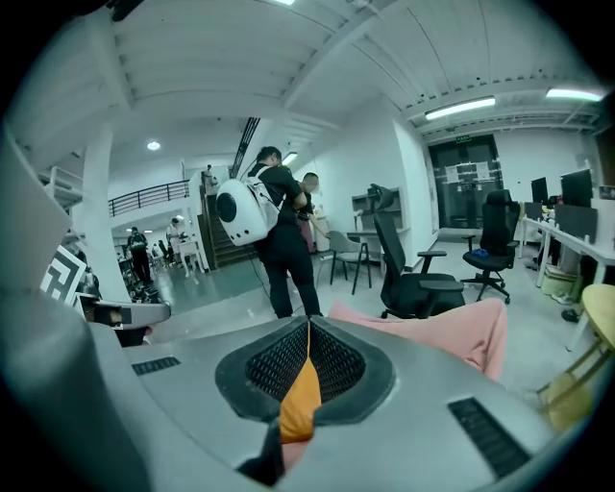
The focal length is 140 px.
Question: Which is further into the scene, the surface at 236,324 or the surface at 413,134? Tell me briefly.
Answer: Probably the surface at 413,134.

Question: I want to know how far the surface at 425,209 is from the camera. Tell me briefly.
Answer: Looks like 2.24 m.

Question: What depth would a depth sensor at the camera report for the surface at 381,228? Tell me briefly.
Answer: Approximately 0.76 m.

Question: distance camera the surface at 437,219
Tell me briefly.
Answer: That's 3.09 m.

